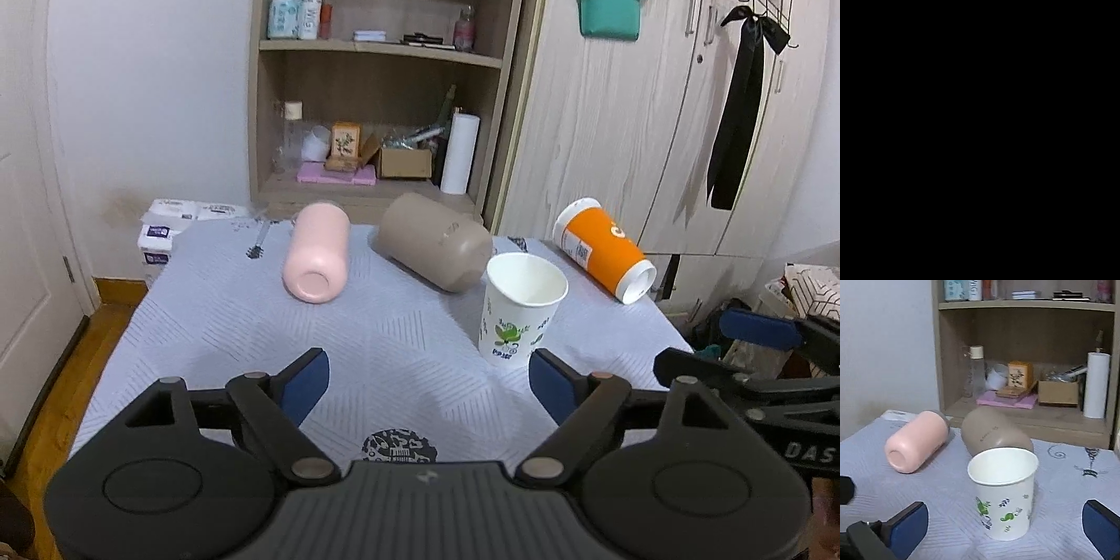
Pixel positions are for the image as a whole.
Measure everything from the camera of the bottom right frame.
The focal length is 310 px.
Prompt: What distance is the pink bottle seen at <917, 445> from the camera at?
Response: 42.1 centimeters

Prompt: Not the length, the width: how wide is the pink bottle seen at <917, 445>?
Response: 6.2 centimeters

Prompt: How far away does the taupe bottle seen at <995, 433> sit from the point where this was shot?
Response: 39.5 centimeters

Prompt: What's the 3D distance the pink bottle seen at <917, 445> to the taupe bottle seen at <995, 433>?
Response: 11.5 centimeters

